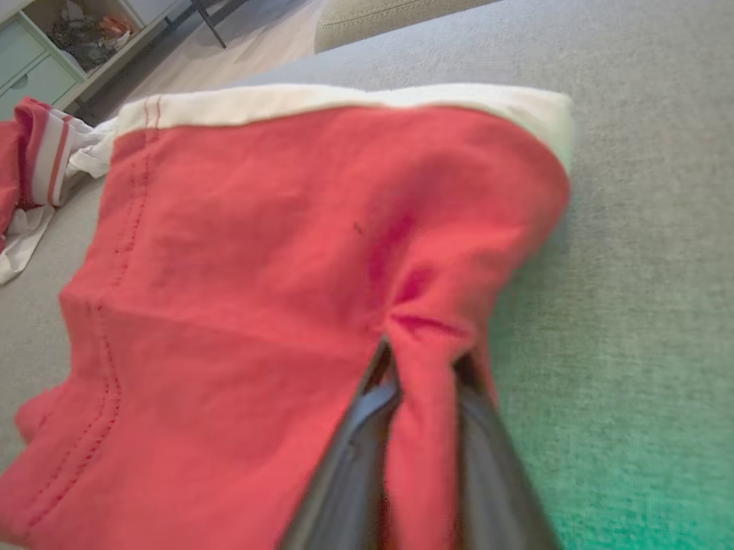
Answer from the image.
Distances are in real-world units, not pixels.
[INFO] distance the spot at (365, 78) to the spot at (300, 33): 5 feet.
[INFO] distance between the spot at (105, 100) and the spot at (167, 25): 2 feet.
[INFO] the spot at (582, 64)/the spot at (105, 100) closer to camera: The spot at (582, 64).
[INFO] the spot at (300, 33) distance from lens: 5 feet.
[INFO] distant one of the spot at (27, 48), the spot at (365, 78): The spot at (27, 48).
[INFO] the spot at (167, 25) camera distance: 7 feet.
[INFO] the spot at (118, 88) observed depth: 7 feet.
